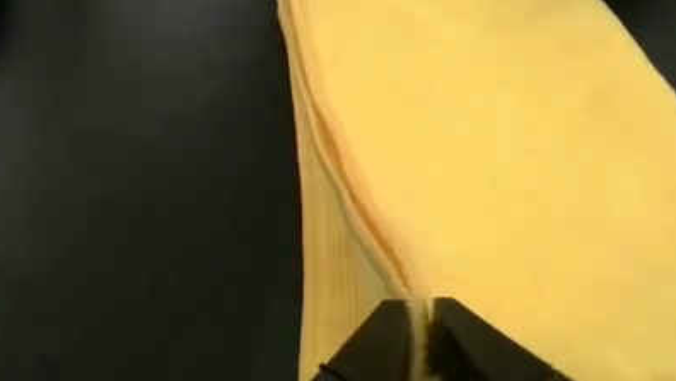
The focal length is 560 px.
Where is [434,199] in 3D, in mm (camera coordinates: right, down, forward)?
(28, 3, 161)

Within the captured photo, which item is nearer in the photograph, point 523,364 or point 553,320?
point 523,364

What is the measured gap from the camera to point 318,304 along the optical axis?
0.150 metres

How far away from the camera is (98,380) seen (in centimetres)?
13.5

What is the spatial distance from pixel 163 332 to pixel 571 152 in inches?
5.46

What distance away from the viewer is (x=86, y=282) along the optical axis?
152mm

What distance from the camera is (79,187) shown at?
0.173 metres

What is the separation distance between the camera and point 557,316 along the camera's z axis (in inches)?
5.42

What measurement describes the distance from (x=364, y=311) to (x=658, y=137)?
0.130m

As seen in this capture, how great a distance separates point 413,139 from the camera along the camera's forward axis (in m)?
0.178

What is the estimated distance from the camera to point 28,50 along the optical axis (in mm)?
210

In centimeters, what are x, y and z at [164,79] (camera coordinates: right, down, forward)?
(-6.3, -4.0, 20.8)

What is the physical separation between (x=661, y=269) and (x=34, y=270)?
0.174 metres

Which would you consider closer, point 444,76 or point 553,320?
point 553,320

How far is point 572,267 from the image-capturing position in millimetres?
149

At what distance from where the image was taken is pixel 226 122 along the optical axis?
19.7 centimetres

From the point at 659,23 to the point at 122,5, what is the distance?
9.92 inches

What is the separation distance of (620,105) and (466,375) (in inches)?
6.50

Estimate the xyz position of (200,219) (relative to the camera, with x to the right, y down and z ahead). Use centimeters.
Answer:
(-4.1, 0.9, 16.9)

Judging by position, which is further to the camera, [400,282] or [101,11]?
[101,11]

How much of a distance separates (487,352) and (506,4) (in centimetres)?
20.3

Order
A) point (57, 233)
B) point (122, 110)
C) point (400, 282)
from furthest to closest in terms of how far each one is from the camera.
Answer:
point (122, 110) > point (57, 233) > point (400, 282)

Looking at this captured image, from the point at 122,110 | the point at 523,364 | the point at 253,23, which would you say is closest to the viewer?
the point at 523,364
